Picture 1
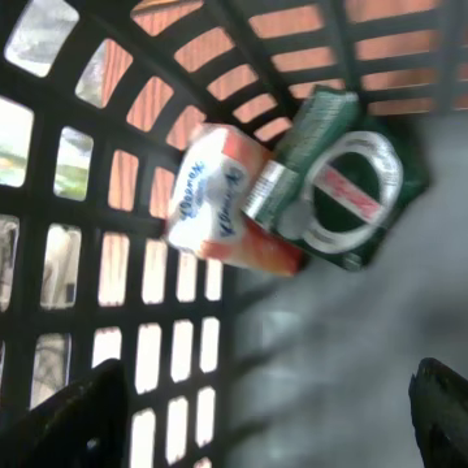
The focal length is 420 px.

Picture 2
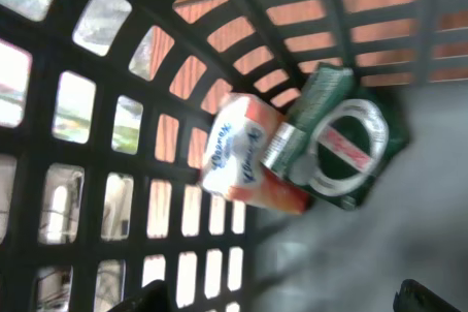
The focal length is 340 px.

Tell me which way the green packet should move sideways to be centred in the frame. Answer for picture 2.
left
